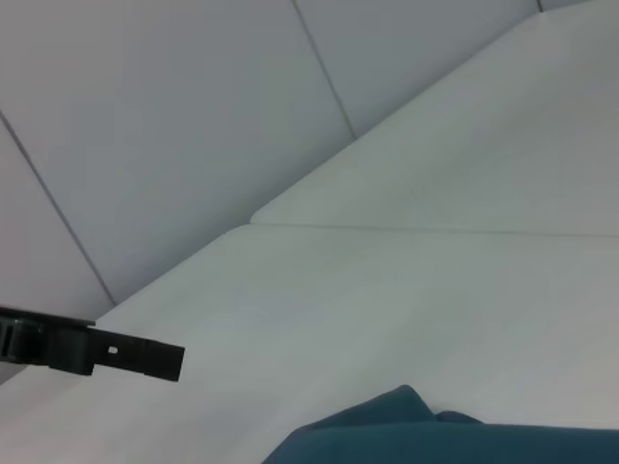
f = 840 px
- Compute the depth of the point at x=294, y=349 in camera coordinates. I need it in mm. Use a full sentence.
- The distance from the camera to the point at x=294, y=349 is 640 millimetres.
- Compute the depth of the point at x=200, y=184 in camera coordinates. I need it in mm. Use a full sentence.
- The distance from the camera to the point at x=200, y=184 is 1022 millimetres.
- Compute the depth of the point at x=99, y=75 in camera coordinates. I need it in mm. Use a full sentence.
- The distance from the camera to the point at x=99, y=75 is 944 millimetres.
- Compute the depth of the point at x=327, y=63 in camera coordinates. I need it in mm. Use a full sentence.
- The distance from the camera to the point at x=327, y=63 is 1100 millimetres.
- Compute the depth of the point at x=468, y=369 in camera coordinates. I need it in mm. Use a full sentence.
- The distance from the camera to the point at x=468, y=369 is 509 millimetres.
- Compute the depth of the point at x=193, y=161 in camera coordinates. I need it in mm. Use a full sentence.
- The distance from the camera to the point at x=193, y=161 is 1015 millimetres.
